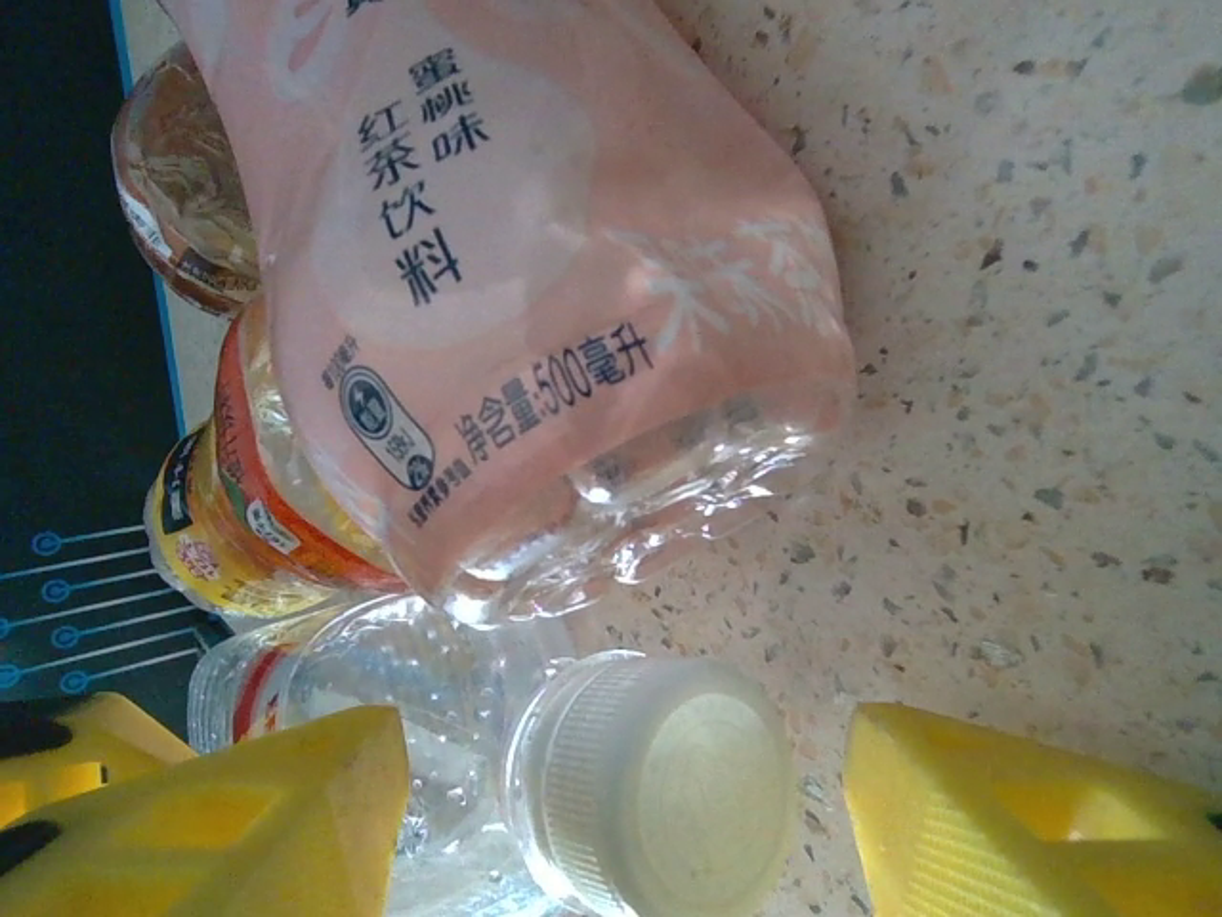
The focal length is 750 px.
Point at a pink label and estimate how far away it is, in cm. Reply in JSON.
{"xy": [516, 199], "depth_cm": 6.6}
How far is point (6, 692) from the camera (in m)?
0.540
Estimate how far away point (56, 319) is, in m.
0.540
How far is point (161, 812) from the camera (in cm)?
6.8
